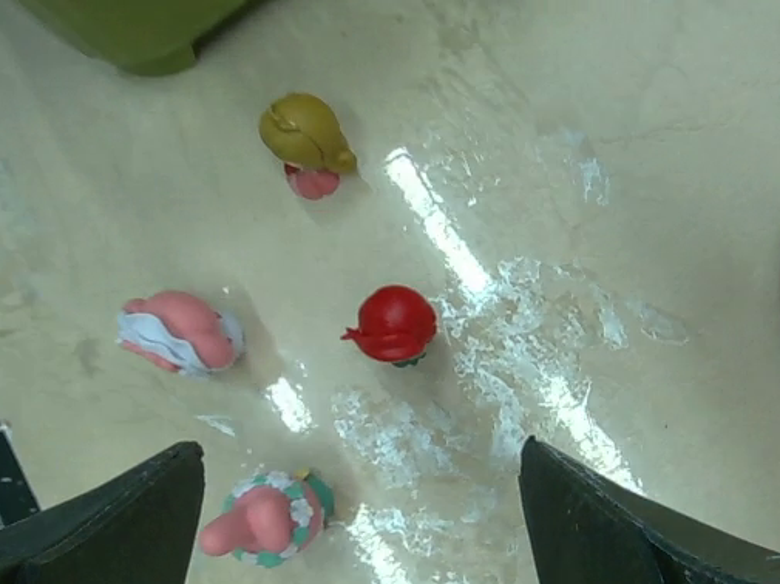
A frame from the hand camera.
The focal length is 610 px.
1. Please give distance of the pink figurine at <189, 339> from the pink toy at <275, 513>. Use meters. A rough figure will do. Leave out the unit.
0.09
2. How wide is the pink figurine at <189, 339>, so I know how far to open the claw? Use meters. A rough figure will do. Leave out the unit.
0.04
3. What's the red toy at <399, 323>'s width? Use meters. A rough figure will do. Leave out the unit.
0.03
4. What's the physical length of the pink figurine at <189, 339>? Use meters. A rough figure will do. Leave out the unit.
0.06
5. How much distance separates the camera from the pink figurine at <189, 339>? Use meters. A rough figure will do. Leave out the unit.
0.28
